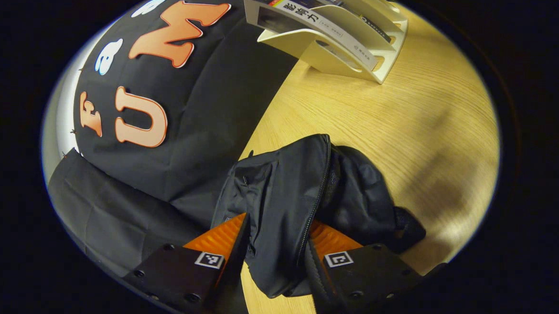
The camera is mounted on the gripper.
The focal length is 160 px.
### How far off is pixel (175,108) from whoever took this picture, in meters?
It's about 0.489 meters away.

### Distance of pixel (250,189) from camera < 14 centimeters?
nope

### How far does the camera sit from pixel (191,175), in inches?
Roughly 29.7 inches.

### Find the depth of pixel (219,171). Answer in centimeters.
I'd estimate 79.9 centimeters.

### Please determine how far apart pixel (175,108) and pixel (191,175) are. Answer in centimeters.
44.2 centimeters

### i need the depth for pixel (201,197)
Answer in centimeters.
I'd estimate 85.2 centimeters.

